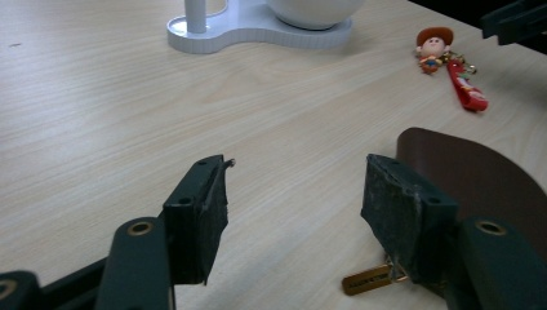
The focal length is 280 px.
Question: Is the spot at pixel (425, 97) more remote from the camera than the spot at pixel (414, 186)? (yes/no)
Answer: yes

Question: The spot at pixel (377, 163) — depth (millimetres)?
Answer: 94

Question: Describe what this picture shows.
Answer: A black two-fingered gripper is over a light wood-grain table with a dark brown rounded item with a gold-coloured tag, a small cowboy keychain with a red strap, and a white rounded object on a pale base.

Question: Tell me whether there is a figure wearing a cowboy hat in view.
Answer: Yes, there is.

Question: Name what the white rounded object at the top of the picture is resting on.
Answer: A pale base with a ridged edge

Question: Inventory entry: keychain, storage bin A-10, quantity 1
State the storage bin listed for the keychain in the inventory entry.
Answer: The keychain is listed in storage bin A-10.

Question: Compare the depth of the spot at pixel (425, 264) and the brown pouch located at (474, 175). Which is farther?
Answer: brown pouch located at (474, 175)

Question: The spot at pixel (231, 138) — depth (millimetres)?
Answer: 200

